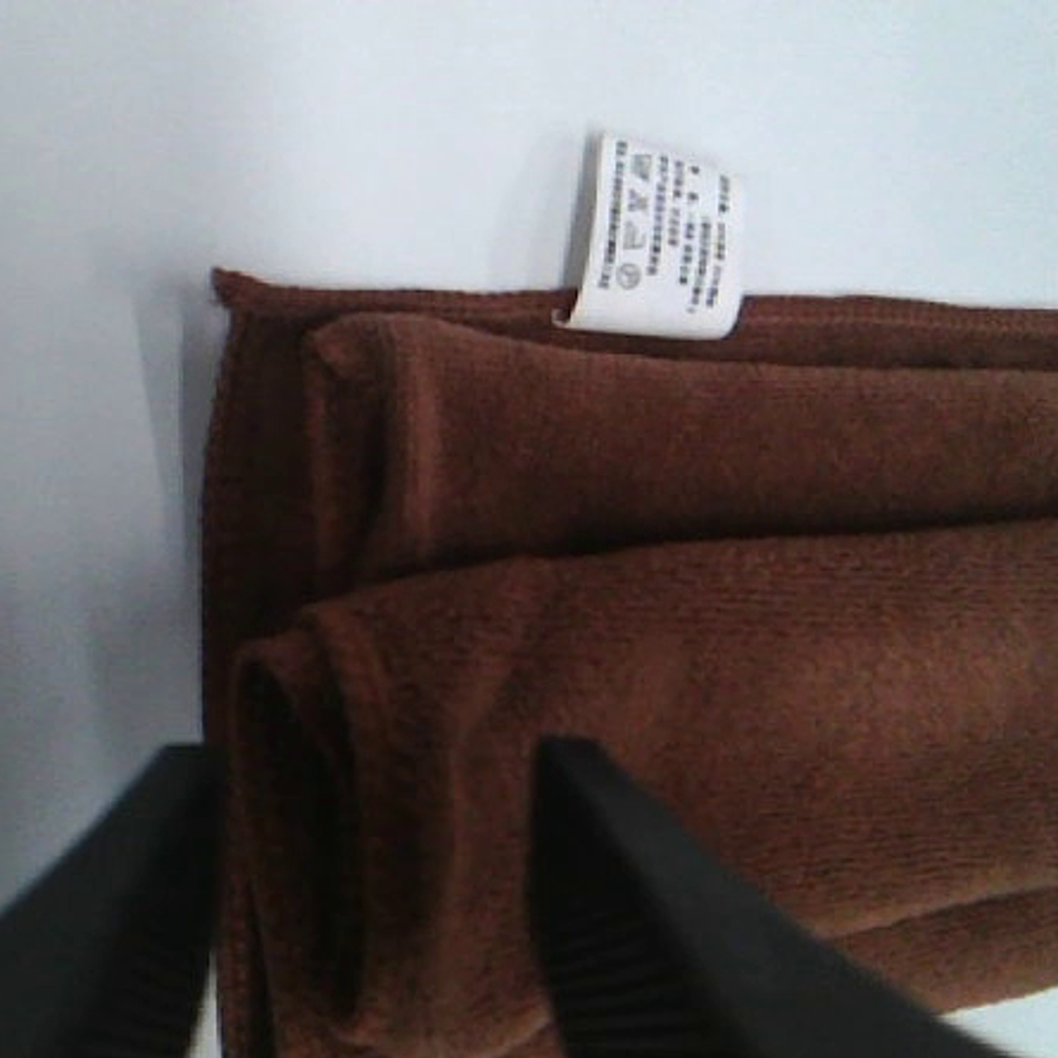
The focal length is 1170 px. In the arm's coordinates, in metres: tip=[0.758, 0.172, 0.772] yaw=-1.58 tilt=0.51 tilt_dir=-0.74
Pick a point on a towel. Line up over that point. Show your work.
Towel: pixel (845, 631)
Spot straight below the gripper: (361, 819)
Gap right in the picture ≈ 0.073 m
Gap up in the picture ≈ 0.018 m
Picture right, in the arm's axes = (cos(yaw), sin(yaw)) = (cos(-1.58), sin(-1.58)) = (-0.009, -1.000)
Picture up, in the arm's axes = (-sin(yaw), cos(yaw)) = (1.000, -0.009)
Move = gap right · picture right + gap up · picture up = 0.073 · (-0.009, -1.000) + 0.018 · (1.000, -0.009) = (0.017, -0.073) m
Goal = tip + move = (0.758, 0.172) + (0.017, -0.073) = (0.775, 0.099) m
Distance to move = √(0.017² + (-0.073)²) = 0.075 m
Lined up before moving (within 0.02 m)? 0.075 ≥ 0.02, so no
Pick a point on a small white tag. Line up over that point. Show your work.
Small white tag: pixel (659, 267)
Spot straight below the gripper: (361, 819)
Gap right in the picture ≈ 0.062 m
Gap up in the picture ≈ 0.072 m
Picture right, in the arm's axes = (cos(yaw), sin(yaw)) = (cos(-1.58), sin(-1.58)) = (-0.009, -1.000)
Picture up, in the arm's axes = (-sin(yaw), cos(yaw)) = (1.000, -0.009)
Move = gap right · picture right + gap up · picture up = 0.062 · (-0.009, -1.000) + 0.072 · (1.000, -0.009) = (0.071, -0.063) m
Goal = tip + move = (0.758, 0.172) + (0.071, -0.063) = (0.829, 0.109) m
Distance to move = √(0.071² + (-0.063)²) = 0.095 m
Lined up before moving (within 0.02 m)? 0.095 ≥ 0.02, so no
